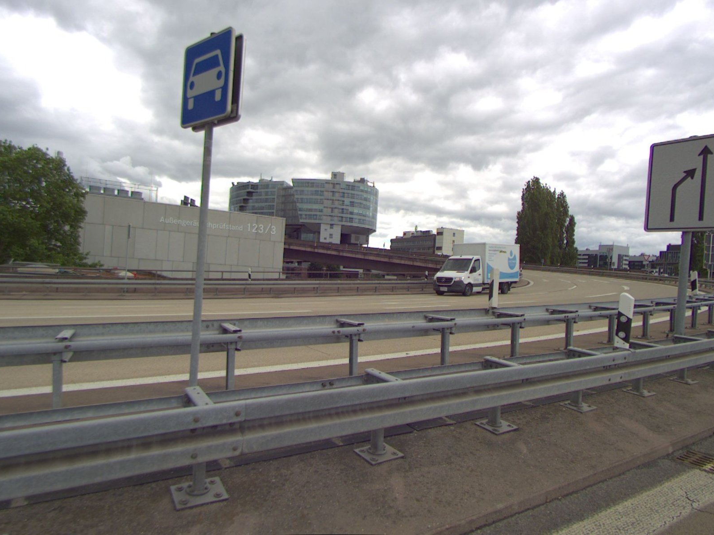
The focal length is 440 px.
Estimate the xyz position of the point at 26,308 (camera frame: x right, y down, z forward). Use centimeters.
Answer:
(-849, 102, 1090)

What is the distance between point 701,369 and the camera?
6830 mm

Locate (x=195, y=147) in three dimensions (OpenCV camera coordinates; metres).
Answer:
(-1.18, -0.84, 3.16)

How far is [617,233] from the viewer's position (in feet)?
15.9

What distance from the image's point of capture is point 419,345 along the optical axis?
7047mm

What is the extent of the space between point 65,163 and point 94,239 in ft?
59.5

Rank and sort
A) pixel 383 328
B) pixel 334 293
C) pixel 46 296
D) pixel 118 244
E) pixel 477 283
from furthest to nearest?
pixel 118 244, pixel 477 283, pixel 334 293, pixel 46 296, pixel 383 328

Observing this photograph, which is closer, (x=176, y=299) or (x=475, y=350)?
(x=475, y=350)

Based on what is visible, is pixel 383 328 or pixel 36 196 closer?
pixel 383 328

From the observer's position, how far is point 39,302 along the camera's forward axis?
1325 centimetres

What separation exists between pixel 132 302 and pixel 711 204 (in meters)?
14.7

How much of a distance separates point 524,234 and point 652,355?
7727 centimetres

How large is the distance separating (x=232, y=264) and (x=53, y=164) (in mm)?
30525

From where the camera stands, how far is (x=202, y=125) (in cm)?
317

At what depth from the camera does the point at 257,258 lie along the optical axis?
72.8 m

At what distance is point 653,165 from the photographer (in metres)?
8.53

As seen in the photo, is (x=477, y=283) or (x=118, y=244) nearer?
(x=477, y=283)

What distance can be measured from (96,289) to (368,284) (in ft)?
47.3

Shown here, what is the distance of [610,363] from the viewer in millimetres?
4604

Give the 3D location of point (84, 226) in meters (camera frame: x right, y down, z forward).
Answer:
(-38.53, -5.57, 60.27)

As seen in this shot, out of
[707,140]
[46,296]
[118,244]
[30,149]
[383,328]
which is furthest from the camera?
[118,244]

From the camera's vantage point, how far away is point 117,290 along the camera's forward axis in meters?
18.3

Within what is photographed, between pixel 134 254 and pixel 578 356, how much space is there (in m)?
68.9
